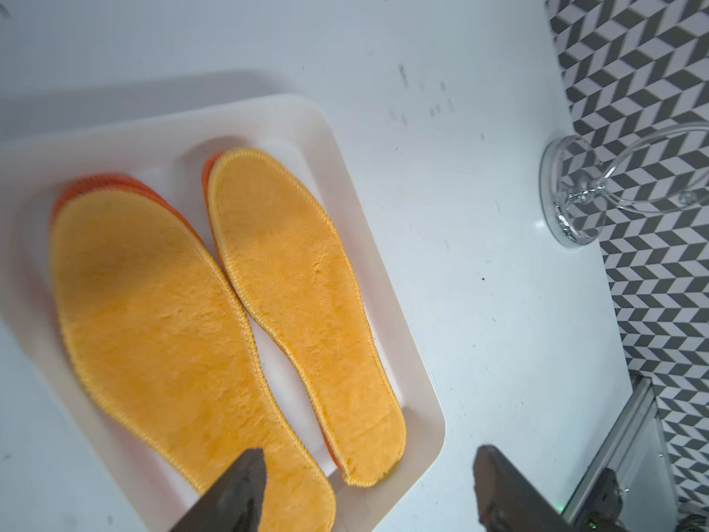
Not the pixel distance, the real one: how far is the surface at <321, 181> from the surface at <344, 306>? Tell me briefly. Answer: The distance is about 9.7 centimeters.
How far does the camera sit from the surface at <263, 209>? Tell me briefly. Answer: The depth is 20.1 centimeters.
What is the direct line distance between the surface at <657, 187> and the surface at <208, 423>? Tell me briefly. Answer: The distance is about 65.4 centimeters.
